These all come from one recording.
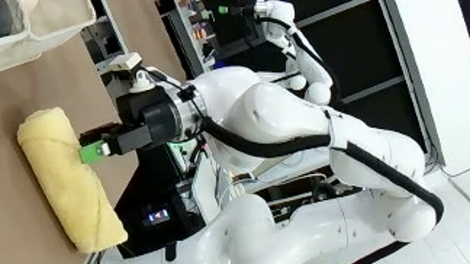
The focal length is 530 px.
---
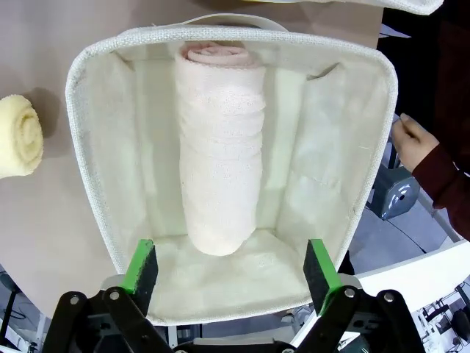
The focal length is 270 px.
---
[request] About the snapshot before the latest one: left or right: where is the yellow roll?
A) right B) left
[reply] B
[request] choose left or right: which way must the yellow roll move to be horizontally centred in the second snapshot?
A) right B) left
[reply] A
